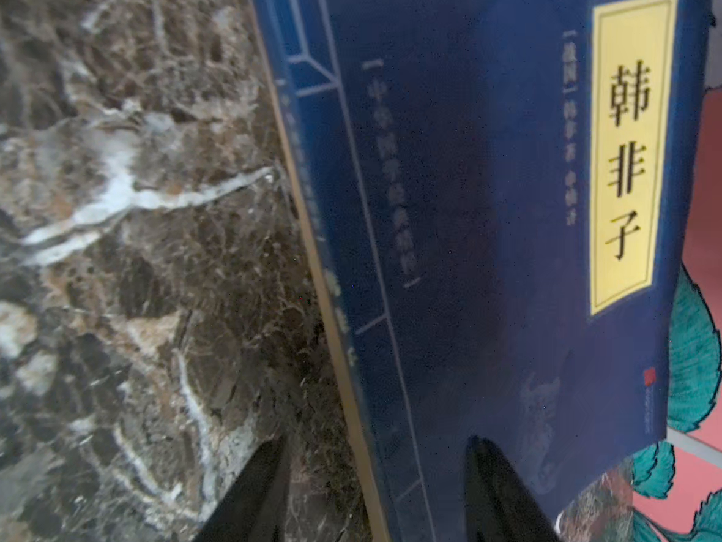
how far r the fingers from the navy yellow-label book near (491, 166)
about 74 mm
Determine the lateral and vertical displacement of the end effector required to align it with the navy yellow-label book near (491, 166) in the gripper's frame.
right: 32 mm and up: 52 mm
